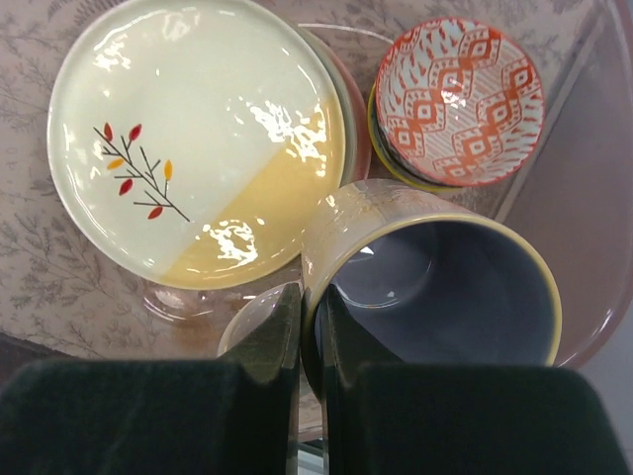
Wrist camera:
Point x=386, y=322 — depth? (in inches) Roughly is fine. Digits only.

9

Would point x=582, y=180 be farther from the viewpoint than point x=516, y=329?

yes

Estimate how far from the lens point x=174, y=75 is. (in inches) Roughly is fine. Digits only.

11

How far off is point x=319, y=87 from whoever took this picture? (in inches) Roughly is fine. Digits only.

11

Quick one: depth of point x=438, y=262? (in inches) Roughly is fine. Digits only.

9

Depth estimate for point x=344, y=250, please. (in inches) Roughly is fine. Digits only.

5

